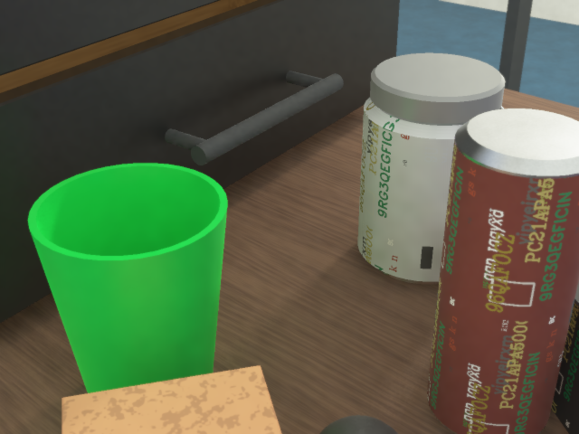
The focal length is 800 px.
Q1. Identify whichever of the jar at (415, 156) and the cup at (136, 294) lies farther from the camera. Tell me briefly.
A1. The jar is more distant.

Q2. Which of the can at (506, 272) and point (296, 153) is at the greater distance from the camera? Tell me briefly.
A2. My answer is point (296, 153).

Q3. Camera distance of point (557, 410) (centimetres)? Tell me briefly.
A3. Roughly 34.8 centimetres.

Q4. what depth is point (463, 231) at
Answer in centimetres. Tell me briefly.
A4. Somewhere near 29.4 centimetres.

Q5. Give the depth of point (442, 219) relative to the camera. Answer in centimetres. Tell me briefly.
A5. I'd estimate 41.0 centimetres.

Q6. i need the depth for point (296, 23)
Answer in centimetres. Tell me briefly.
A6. The camera is 50.9 centimetres from point (296, 23).

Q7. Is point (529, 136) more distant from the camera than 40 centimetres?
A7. No.

